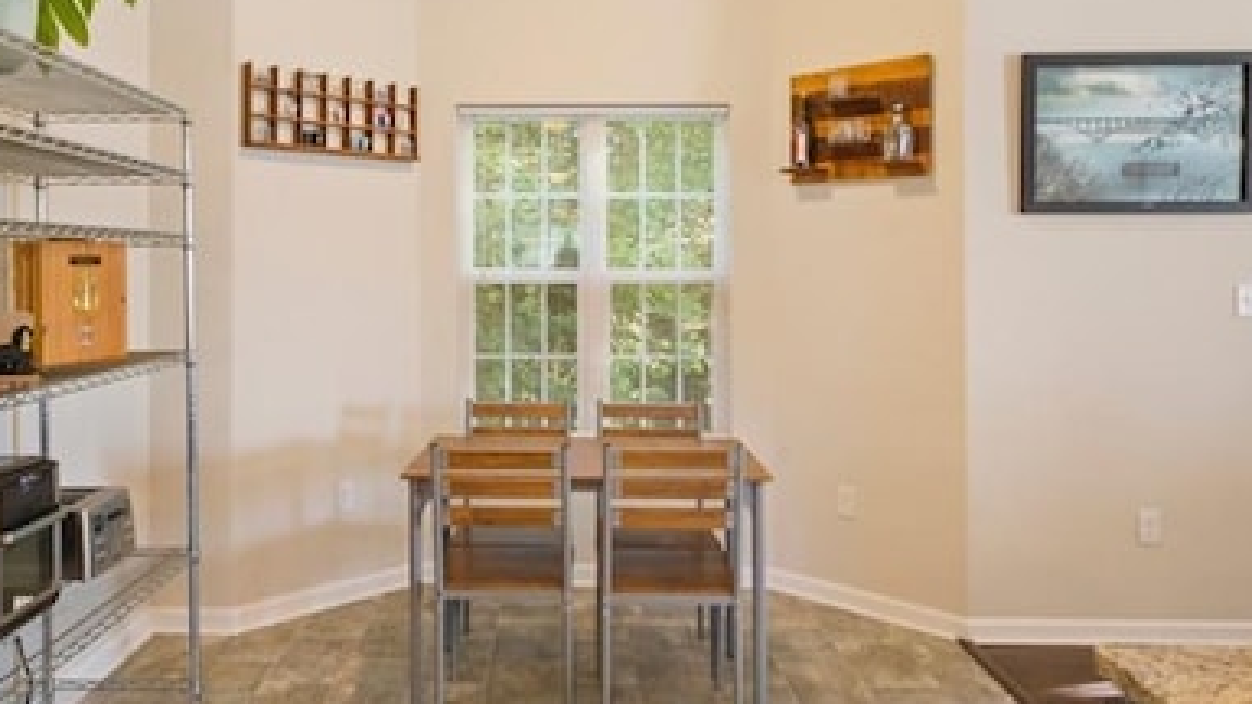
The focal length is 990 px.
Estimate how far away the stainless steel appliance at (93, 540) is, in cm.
233.9
